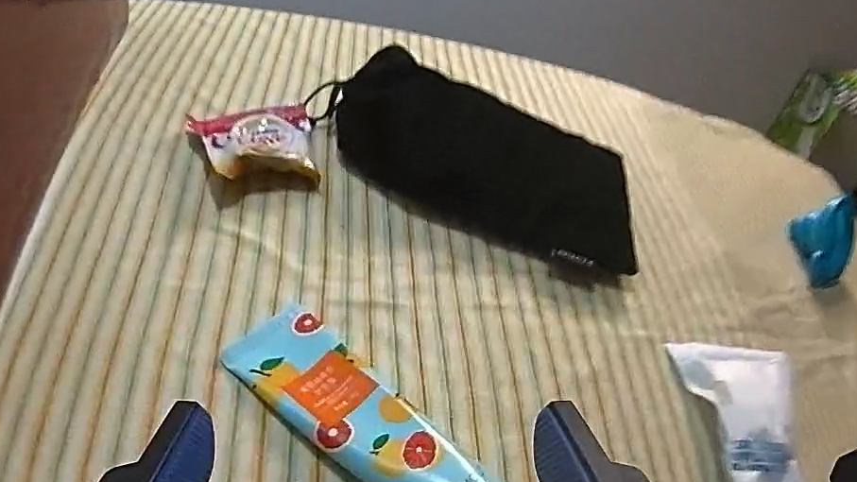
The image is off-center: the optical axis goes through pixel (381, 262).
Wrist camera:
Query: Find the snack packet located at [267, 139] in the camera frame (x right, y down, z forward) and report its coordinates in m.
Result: (-0.049, -0.054, 0.258)
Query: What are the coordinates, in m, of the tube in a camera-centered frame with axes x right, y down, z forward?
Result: (-0.027, 0.034, 0.190)
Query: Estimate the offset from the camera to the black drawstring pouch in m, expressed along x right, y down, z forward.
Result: (0.030, -0.053, 0.261)
